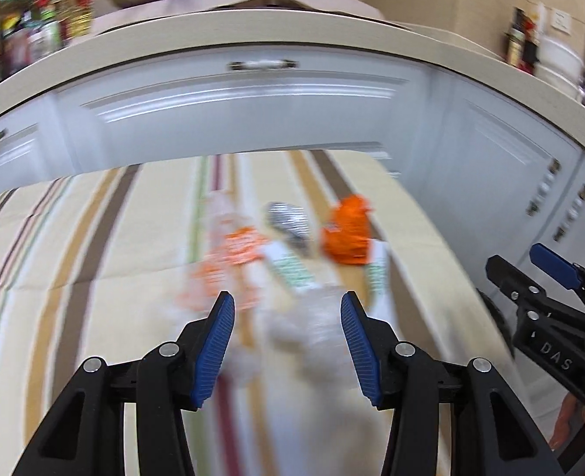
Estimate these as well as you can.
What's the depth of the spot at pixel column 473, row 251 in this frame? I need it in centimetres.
52.6 cm
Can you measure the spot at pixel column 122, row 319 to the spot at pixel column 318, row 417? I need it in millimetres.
166 mm
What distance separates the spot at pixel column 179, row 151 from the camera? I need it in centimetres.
46.4 cm
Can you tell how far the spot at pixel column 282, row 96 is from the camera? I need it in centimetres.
45.6 cm
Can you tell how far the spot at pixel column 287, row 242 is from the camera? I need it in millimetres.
254 mm
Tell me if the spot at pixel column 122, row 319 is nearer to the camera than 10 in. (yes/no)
Yes
